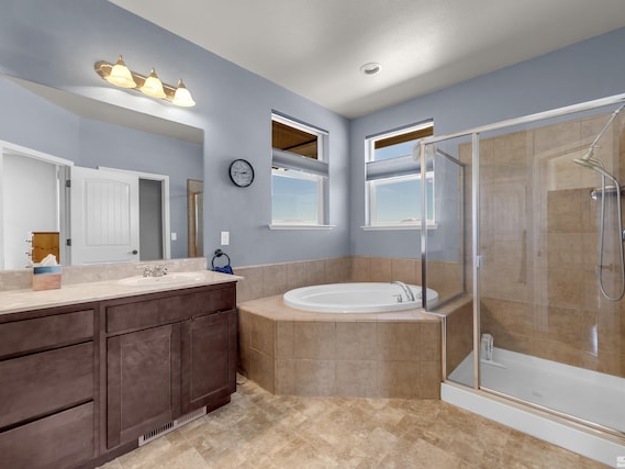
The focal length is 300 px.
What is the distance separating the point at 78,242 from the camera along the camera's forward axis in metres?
1.78

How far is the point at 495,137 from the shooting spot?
88.5 inches

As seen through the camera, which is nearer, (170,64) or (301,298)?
(170,64)

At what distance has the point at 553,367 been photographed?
2.20 m

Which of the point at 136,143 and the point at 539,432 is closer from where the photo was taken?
the point at 539,432

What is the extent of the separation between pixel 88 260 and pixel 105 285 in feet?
0.73

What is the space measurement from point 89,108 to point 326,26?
1691mm

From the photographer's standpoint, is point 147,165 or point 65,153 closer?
point 65,153

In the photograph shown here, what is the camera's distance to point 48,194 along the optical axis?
168 cm

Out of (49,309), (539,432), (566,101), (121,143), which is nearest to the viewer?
(49,309)

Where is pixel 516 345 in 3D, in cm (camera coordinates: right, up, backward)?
(161, -88, -234)

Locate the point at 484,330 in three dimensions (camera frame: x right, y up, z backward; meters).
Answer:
(1.27, -0.71, -2.19)

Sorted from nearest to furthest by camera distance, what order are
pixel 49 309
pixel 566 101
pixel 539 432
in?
1. pixel 49 309
2. pixel 539 432
3. pixel 566 101

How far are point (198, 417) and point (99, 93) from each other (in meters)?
2.16

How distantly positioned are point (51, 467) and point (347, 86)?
3.37m

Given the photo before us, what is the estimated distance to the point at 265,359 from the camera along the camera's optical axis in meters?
2.19

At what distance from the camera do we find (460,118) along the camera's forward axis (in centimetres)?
291

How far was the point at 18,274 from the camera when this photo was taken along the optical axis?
5.20 feet

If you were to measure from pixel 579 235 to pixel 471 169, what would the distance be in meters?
0.84

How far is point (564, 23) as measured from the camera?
210 centimetres

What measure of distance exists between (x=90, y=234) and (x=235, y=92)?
64.7 inches

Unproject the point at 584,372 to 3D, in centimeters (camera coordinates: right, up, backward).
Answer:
(190, -97, -208)

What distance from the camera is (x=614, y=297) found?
1.87 metres
